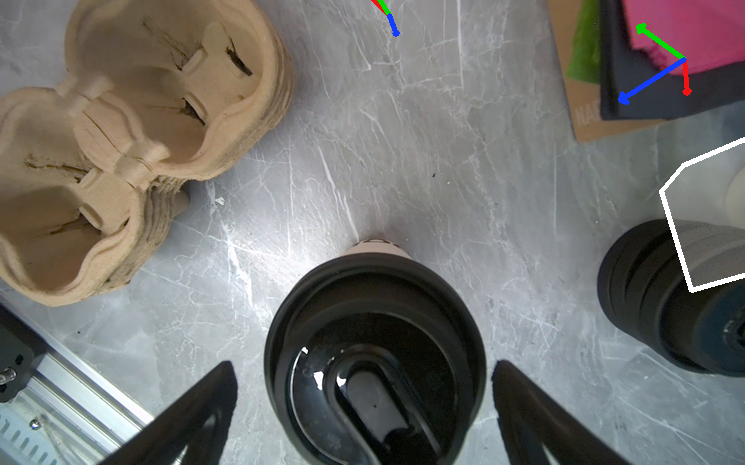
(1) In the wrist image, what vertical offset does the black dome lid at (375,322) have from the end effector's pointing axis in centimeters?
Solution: up: 2.0 centimeters
